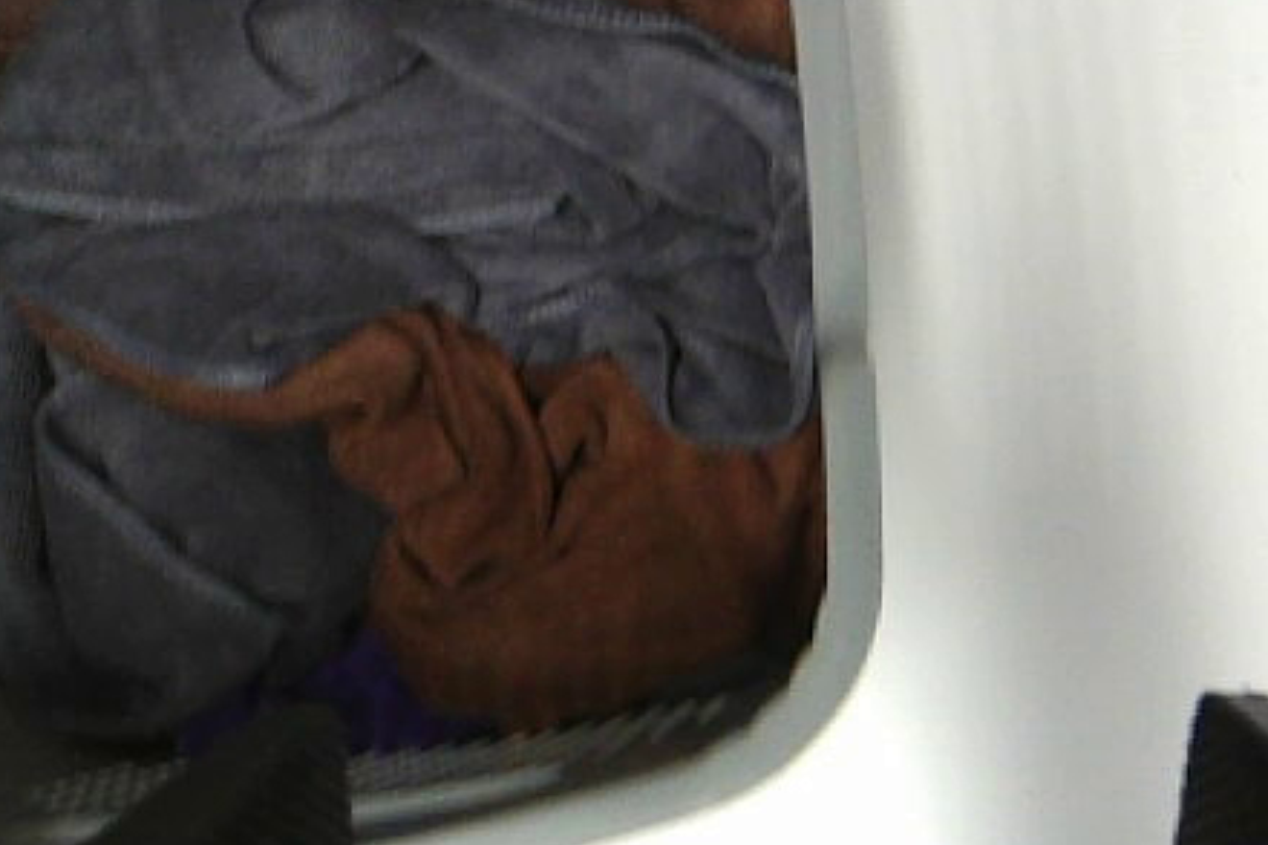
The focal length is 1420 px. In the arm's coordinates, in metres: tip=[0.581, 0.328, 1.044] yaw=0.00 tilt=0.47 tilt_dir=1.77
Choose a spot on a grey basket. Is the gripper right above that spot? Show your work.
Grey basket: at (840, 523)
Going straight down, the gripper lands at: (816, 686)
Error right in the picture ≈ 0.004 m
Error up in the picture ≈ 0.028 m
Picture right, in the arm's axes = (cos(yaw), sin(yaw)) = (cos(0.00), sin(0.00)) = (1.000, 0.000)
Picture up, in the arm's axes = (-sin(yaw), cos(yaw)) = (0.000, 1.000)
Move = error right * picture right + error up * picture up = 0.004 * (1.000, 0.000) + 0.028 * (0.000, 1.000) = (0.004, 0.028) m
Target = tip + move = (0.581, 0.328) + (0.004, 0.028) = (0.585, 0.356) m
Length of the move = sqrt(0.004^2 + 0.028^2) = 0.028 m
Lined up (within 0.02 m)? 0.028 >= 0.02, so no
